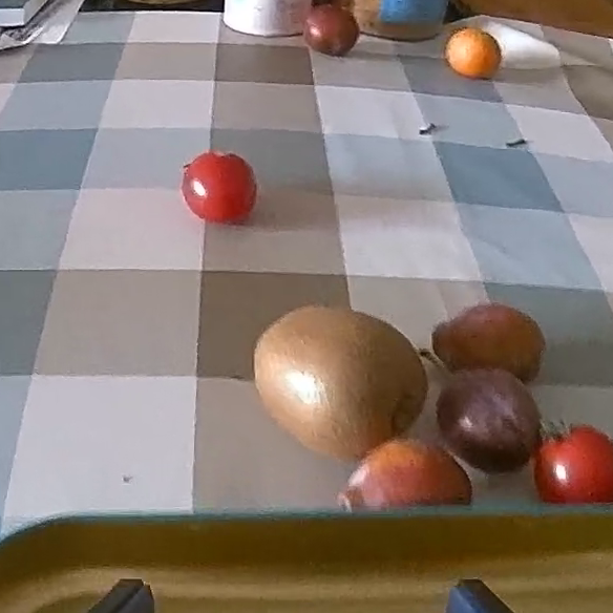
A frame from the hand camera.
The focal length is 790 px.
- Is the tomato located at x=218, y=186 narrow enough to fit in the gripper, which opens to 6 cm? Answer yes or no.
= yes
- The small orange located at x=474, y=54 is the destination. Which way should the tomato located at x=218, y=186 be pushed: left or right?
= right
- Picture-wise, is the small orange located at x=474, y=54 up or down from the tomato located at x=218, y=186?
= up
